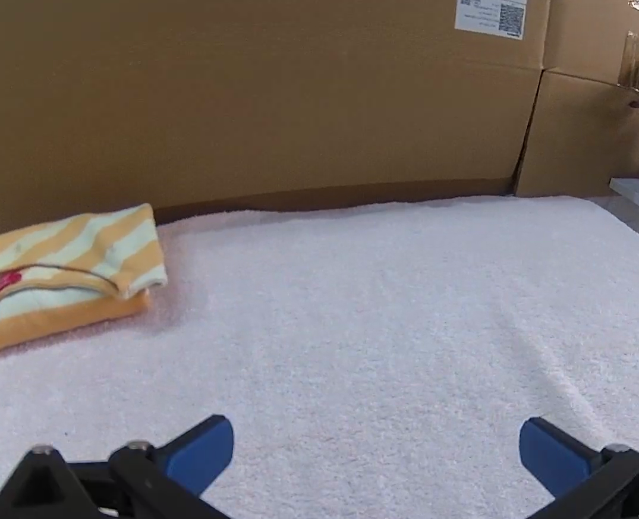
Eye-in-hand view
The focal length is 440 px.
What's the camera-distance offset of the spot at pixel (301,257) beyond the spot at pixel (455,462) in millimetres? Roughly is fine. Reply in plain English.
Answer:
Just about 174 mm.
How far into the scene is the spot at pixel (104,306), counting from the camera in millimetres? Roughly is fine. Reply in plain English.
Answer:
Depth: 292 mm.
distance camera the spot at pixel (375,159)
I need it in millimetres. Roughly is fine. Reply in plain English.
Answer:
It's roughly 442 mm from the lens.
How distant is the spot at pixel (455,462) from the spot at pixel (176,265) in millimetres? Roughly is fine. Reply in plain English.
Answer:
Approximately 270 mm.
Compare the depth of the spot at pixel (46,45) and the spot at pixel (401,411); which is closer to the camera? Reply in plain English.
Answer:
It's the spot at pixel (401,411).
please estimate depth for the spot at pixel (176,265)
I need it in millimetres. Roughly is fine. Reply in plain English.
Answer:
364 mm.
